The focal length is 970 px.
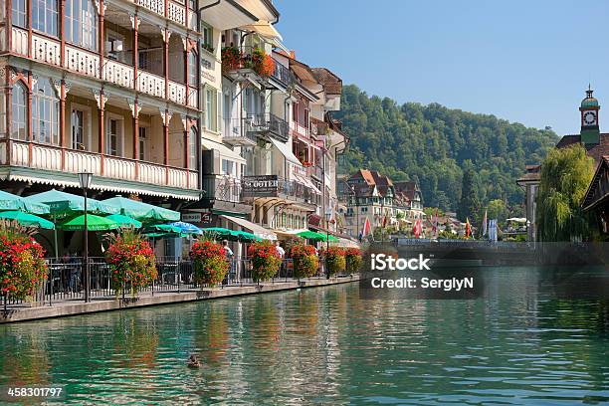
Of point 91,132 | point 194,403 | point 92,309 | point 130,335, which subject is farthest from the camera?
point 91,132

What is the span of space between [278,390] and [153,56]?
33.0 metres

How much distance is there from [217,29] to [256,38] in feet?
27.3

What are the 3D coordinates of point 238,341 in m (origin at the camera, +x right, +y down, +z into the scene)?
(-1.32, 2.78, 19.39)

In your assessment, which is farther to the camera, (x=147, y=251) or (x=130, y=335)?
(x=147, y=251)

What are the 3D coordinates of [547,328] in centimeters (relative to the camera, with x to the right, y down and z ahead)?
(568, 294, 2261)

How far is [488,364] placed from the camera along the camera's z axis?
1588 centimetres

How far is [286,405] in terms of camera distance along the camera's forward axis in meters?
12.1

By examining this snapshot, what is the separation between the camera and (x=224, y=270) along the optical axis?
3534 cm

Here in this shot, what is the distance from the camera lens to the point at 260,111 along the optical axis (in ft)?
196

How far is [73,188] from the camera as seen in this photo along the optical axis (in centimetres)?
3516

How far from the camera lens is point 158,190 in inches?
1608

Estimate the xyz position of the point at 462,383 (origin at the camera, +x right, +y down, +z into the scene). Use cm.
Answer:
(226, 258, 1386)

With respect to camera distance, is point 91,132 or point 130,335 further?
point 91,132

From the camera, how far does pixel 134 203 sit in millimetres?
34125

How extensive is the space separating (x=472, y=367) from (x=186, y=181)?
29524 mm

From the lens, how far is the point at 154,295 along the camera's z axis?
31.6m

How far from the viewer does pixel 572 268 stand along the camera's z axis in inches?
2945

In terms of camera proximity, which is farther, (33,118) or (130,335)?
(33,118)

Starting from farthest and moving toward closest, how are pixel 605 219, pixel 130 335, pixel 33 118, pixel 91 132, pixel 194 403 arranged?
pixel 605 219
pixel 91 132
pixel 33 118
pixel 130 335
pixel 194 403

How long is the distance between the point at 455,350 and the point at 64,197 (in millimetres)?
16416

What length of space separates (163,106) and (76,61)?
7.10m

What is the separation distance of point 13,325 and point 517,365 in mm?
12324
